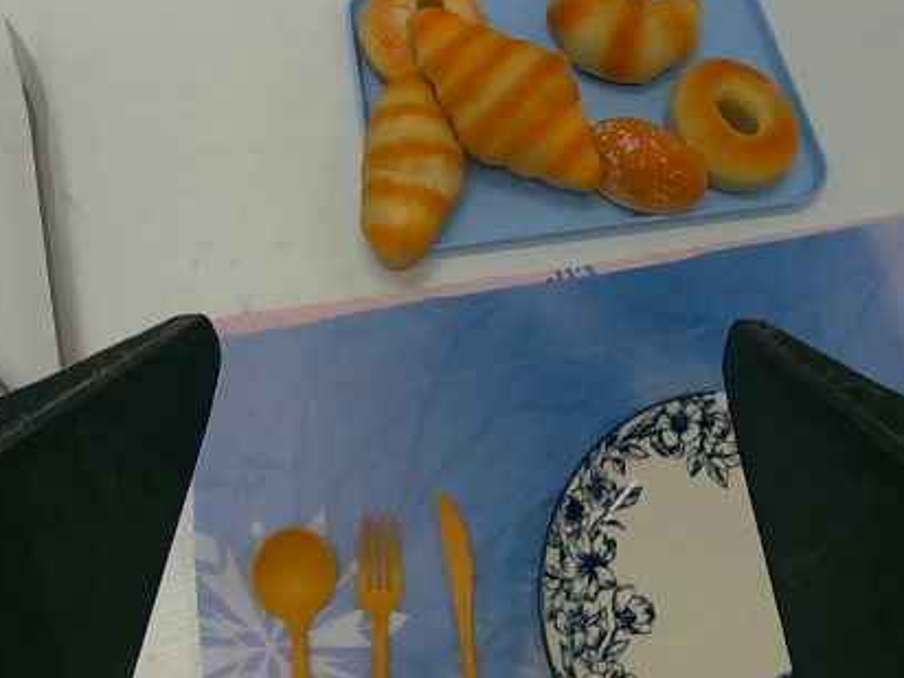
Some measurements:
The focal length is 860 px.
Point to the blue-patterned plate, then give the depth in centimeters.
<604, 575>, 44.2 cm

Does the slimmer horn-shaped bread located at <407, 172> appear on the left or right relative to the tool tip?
left

